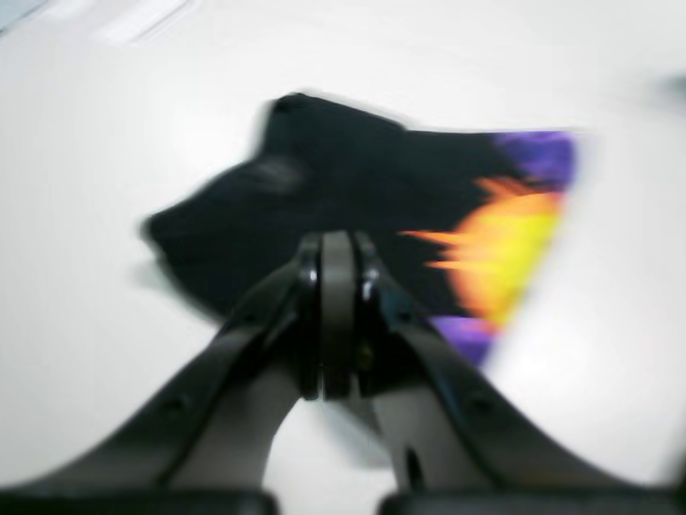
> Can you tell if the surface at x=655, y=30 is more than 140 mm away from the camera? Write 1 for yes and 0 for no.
1
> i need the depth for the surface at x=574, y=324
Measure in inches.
8.5
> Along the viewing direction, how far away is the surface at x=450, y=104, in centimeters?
31.2
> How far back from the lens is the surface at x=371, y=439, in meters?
0.200
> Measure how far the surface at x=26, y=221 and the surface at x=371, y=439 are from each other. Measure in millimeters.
354
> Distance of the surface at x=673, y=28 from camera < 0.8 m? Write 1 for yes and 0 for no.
1
